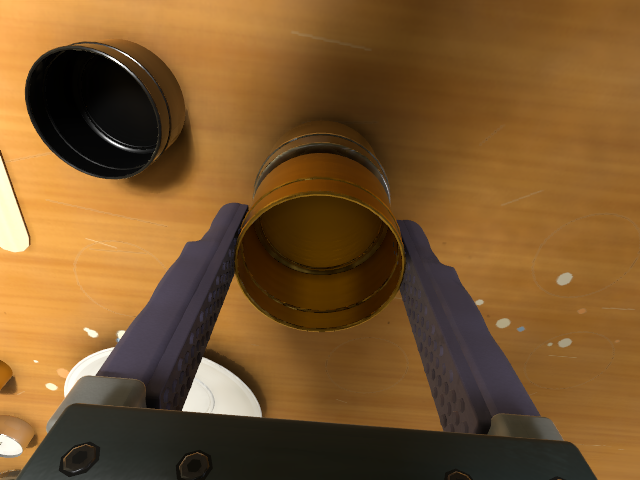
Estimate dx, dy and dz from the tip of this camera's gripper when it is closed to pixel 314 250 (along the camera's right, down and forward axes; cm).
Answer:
(-0.3, 1.0, 1.5)

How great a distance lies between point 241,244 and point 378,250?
0.214 ft

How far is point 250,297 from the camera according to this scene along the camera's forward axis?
0.148 m

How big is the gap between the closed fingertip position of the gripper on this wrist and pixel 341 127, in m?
0.057

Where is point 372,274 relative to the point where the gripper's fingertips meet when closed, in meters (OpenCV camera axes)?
(0.023, 0.020, 0.004)

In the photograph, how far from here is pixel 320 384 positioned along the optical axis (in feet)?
1.012

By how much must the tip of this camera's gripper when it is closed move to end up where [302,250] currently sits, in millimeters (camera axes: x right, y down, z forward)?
(-9, 10, 15)

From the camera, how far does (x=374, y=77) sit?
18.7cm

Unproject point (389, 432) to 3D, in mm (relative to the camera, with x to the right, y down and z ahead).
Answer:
(11, 30, 60)

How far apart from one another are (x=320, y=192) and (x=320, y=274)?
0.237ft

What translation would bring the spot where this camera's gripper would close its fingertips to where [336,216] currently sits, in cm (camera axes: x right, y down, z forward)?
(0.7, -0.6, 0.5)

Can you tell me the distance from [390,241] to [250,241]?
0.199 feet

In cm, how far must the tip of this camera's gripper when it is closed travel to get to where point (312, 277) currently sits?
3.0

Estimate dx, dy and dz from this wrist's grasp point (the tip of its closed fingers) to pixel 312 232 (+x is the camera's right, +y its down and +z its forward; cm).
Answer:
(-0.4, 0.1, 1.0)

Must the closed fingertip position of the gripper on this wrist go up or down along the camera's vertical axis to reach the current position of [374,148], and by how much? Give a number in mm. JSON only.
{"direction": "up", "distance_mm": 44}

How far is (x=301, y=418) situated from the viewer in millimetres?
333

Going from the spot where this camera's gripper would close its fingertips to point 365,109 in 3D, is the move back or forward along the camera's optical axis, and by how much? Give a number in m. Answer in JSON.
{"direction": "forward", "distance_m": 0.027}

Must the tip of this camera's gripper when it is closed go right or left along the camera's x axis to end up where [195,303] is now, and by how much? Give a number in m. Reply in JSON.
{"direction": "left", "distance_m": 0.033}

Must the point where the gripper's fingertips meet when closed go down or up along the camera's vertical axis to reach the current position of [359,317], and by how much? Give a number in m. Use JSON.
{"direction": "down", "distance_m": 0.036}

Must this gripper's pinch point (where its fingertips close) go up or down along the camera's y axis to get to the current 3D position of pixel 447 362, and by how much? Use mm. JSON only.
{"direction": "down", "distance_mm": 35}
